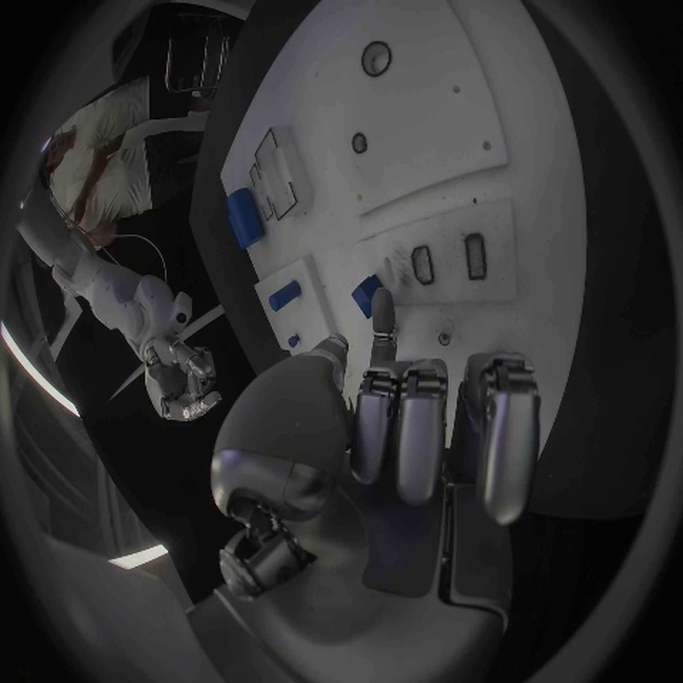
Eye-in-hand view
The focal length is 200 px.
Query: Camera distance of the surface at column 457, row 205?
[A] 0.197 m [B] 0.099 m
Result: B
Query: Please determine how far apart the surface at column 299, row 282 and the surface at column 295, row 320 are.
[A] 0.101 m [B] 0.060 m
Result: B
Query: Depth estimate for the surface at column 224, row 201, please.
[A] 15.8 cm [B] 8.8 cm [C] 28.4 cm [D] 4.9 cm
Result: C
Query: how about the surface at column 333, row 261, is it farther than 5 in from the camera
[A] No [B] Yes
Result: B
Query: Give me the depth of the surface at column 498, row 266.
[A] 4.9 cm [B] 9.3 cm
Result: B
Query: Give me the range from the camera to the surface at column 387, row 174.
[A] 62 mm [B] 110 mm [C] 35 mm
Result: B
